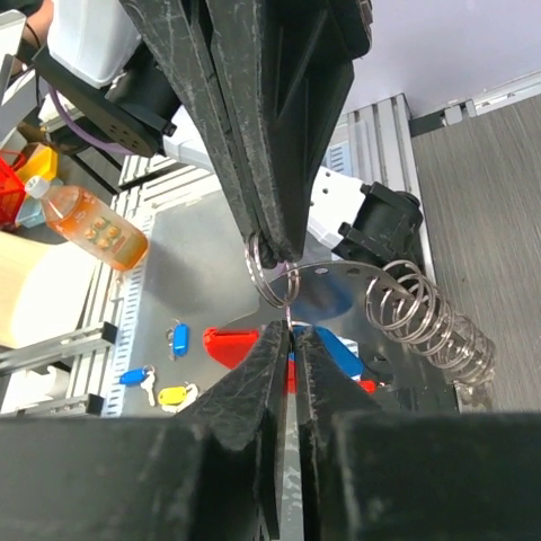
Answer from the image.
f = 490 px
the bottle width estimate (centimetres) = 7.5
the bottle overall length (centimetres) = 20.2
